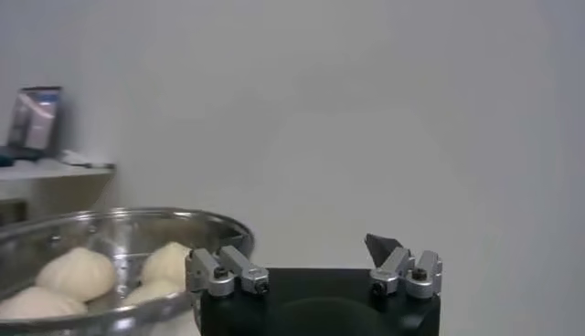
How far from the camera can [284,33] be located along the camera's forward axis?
0.593 metres

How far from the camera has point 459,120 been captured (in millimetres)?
427

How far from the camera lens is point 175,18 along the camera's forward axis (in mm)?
763

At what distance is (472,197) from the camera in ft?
1.398

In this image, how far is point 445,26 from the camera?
0.444 m

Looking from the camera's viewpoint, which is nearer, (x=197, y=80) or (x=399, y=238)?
(x=399, y=238)

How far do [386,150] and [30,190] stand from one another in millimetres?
1492

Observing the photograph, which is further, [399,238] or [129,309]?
[399,238]

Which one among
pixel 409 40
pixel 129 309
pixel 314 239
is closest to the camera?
pixel 129 309

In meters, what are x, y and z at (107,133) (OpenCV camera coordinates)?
(-0.610, -0.115, 0.961)

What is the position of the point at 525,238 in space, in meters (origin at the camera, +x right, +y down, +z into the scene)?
(0.317, 0.096, 0.410)

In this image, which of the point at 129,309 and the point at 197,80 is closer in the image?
the point at 129,309

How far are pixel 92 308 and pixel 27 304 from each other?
0.085 metres

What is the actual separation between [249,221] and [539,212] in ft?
1.654

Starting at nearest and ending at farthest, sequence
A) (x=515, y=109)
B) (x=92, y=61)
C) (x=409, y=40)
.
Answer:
(x=515, y=109), (x=409, y=40), (x=92, y=61)

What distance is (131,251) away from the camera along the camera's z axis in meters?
0.438

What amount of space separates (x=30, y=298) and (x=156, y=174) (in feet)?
2.008

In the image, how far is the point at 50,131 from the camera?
39.99 inches

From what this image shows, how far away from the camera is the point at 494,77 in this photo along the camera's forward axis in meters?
0.412

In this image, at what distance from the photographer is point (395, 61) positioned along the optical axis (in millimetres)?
473

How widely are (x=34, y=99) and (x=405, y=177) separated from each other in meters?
1.220

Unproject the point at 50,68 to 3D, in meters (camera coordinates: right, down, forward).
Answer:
(-0.885, -0.362, 1.070)

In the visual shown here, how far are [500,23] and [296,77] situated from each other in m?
0.327
